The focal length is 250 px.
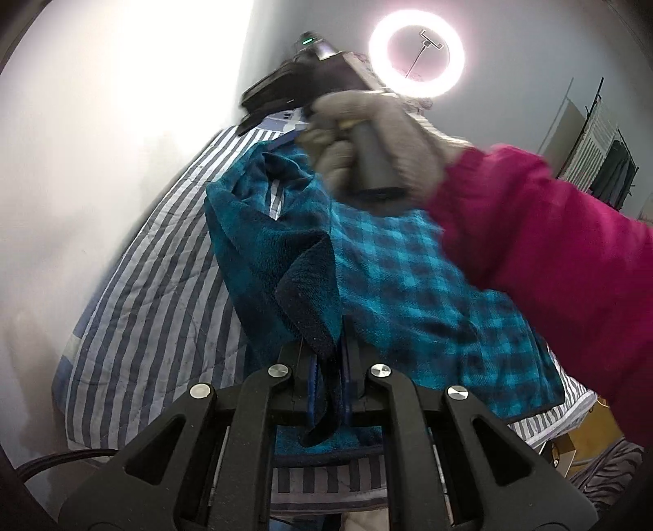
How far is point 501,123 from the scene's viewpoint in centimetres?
134.8

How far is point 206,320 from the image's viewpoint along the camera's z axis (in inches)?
9.01

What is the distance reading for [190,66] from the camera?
306 mm

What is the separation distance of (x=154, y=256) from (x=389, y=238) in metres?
0.345

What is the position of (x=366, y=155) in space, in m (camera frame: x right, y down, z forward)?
(0.030, -0.077, 0.171)

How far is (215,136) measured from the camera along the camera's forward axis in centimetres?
53.1

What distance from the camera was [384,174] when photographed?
0.544ft

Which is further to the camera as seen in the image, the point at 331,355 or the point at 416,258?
the point at 416,258

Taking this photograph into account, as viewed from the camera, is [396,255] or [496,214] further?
[396,255]

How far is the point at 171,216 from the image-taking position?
30.8 centimetres

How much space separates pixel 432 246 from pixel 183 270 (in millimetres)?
378

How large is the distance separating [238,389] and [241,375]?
156 millimetres

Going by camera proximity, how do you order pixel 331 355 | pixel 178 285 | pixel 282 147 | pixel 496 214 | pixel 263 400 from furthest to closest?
pixel 282 147
pixel 178 285
pixel 496 214
pixel 331 355
pixel 263 400

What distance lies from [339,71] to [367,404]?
0.240 meters

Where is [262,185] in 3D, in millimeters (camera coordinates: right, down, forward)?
(-105, -124, 392)

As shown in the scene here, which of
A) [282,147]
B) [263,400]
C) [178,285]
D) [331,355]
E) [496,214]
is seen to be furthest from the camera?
[282,147]

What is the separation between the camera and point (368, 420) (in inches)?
2.54

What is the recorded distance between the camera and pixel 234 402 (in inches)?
2.53

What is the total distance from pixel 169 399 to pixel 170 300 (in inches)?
4.19

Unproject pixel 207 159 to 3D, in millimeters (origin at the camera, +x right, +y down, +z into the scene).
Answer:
(-237, -203, 436)

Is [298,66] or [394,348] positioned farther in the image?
[394,348]

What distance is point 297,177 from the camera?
42.4 cm

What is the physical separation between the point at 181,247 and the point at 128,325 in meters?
0.121
